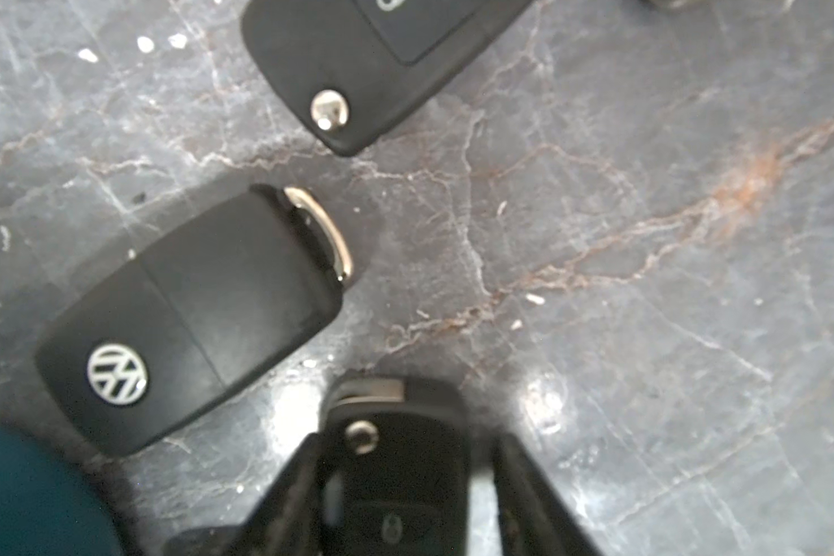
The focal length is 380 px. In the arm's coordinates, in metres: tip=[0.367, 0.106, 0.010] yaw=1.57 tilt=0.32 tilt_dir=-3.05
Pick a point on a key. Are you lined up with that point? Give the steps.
Key: at (396, 480)
Going straight down, the gripper lands at: (416, 449)
Offset right in the picture ≈ -0.003 m
Offset up in the picture ≈ 0.005 m (measured in the arm's xy plane; from this camera angle, the point appears below the landing spot)
Picture right, in the arm's axes = (cos(yaw), sin(yaw)) = (cos(1.57), sin(1.57)) = (0.001, 1.000)
Picture up, in the arm's axes = (-sin(yaw), cos(yaw)) = (-1.000, 0.001)
Move = offset right × picture right + offset up × picture up = -0.003 × (0.001, 1.000) + 0.005 × (-1.000, 0.001) = (-0.005, -0.003) m
Target = tip + move = (0.367, 0.106) + (-0.005, -0.003) = (0.362, 0.103) m
Length of the move = √((-0.005)² + (-0.003)²) = 0.006 m
Lined up (within 0.02 m)? 0.006 < 0.02, so yes
